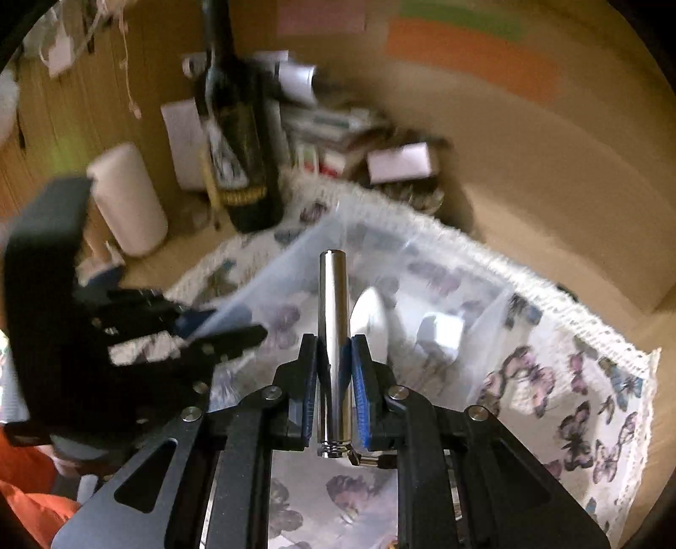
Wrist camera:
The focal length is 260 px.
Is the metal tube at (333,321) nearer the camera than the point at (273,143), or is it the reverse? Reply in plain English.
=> In the depth comparison of the metal tube at (333,321) and the point at (273,143), the closer one is the metal tube at (333,321).
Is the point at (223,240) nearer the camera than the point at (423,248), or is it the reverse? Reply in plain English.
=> In the depth comparison of the point at (223,240) and the point at (423,248), the closer one is the point at (423,248).
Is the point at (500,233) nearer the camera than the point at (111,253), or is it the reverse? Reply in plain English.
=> In the depth comparison of the point at (500,233) and the point at (111,253), the closer one is the point at (111,253).
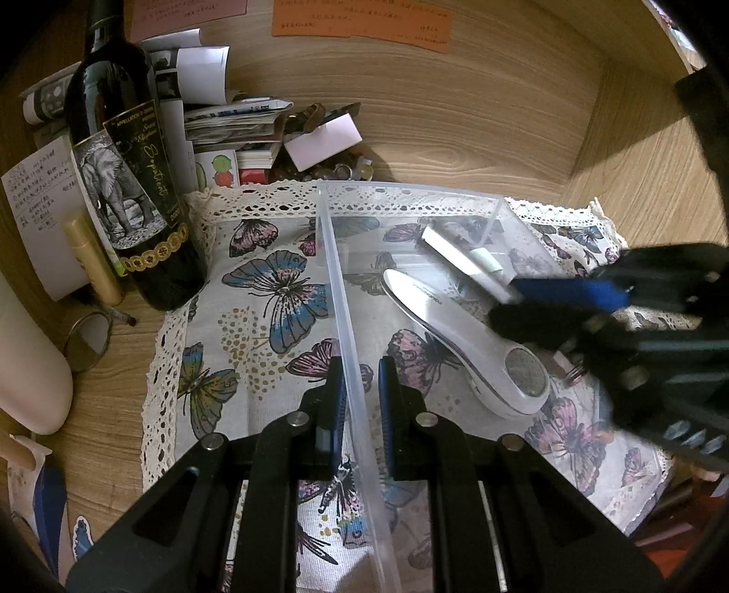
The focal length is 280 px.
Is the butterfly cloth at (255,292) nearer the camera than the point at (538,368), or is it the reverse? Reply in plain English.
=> In the depth comparison of the butterfly cloth at (255,292) and the point at (538,368), the closer one is the point at (538,368).
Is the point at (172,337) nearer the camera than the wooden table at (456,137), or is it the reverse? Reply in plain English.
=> In the depth comparison of the point at (172,337) and the wooden table at (456,137), the closer one is the point at (172,337).
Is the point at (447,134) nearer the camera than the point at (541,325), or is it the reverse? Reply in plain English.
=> In the depth comparison of the point at (447,134) and the point at (541,325), the closer one is the point at (541,325).
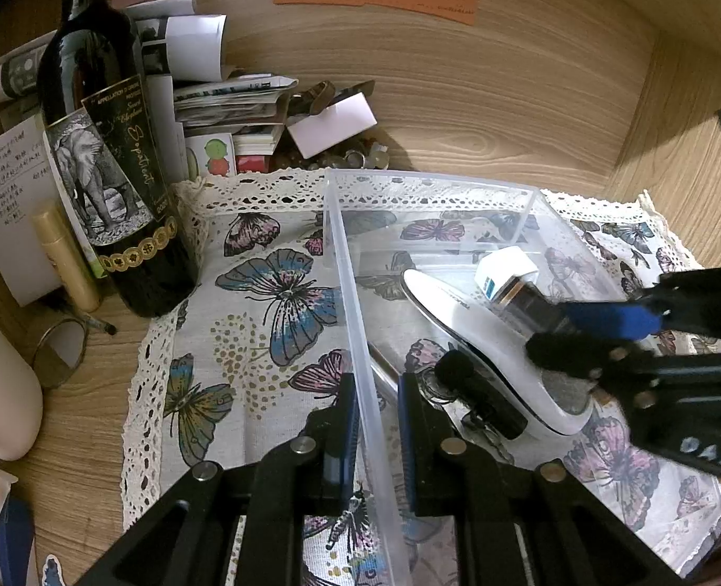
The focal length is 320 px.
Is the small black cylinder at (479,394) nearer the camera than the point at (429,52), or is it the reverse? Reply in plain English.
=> In the depth comparison of the small black cylinder at (479,394) and the point at (429,52), the closer one is the small black cylinder at (479,394).
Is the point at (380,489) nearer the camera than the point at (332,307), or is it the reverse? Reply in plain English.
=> In the depth comparison of the point at (380,489) and the point at (332,307), the closer one is the point at (380,489).
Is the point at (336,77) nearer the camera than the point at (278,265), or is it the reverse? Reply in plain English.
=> In the depth comparison of the point at (336,77) and the point at (278,265), the closer one is the point at (278,265).
